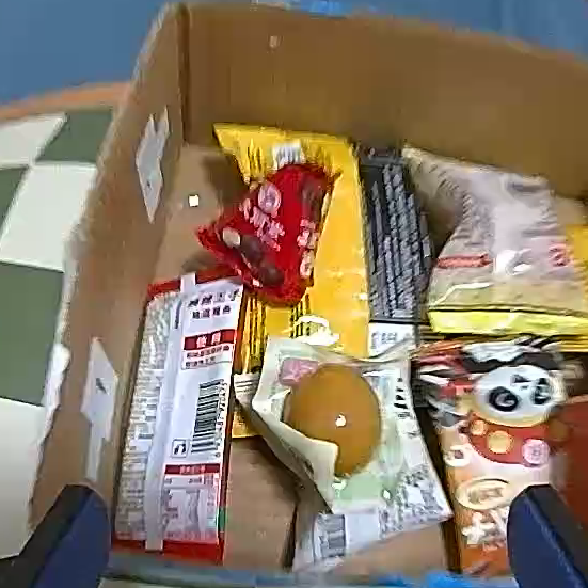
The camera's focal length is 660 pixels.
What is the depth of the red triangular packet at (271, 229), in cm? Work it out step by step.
Actual span ≈ 6.2 cm
Opposite edges: (239, 281), (314, 162)
Span in the image = sqrt((314 - 239)^2 + (281 - 162)^2) = 141 px
Distance from the camera = focal length * actual span / span in the image = 660 * 6.2 / 141 = 29.0 cm
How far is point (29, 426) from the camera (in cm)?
28.2
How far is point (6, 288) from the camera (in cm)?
31.1
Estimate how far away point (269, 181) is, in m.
0.269
